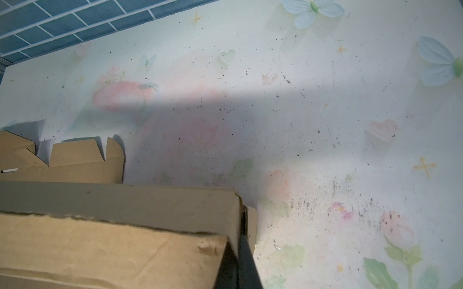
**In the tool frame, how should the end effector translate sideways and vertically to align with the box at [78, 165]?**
13.4 inches to the left and 3.8 inches down

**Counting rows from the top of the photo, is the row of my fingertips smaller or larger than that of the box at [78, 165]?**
larger

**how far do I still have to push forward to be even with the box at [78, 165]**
~9.7 inches

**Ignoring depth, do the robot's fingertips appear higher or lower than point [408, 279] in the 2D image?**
higher

